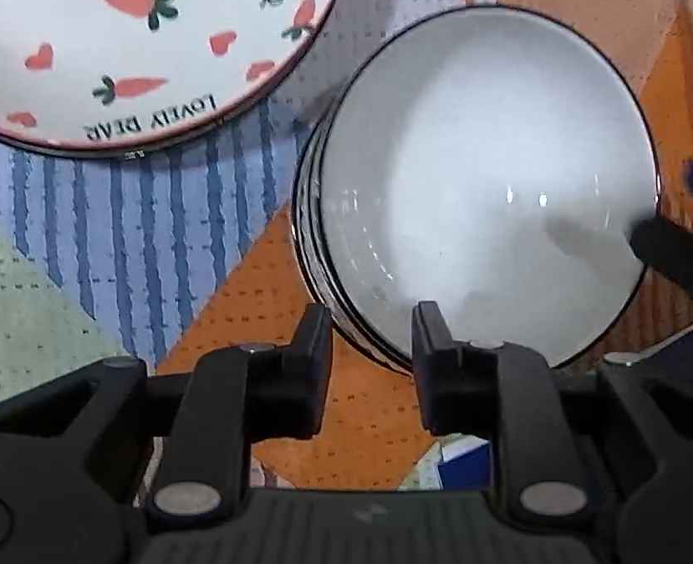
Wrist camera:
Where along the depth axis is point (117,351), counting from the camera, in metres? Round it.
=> roughly 0.25 m
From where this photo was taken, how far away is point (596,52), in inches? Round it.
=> roughly 7 in
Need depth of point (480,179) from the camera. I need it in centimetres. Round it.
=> roughly 19 cm
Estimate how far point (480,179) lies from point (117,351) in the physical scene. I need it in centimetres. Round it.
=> roughly 16 cm
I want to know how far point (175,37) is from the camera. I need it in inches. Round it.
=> roughly 9 in
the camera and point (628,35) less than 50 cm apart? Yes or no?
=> yes
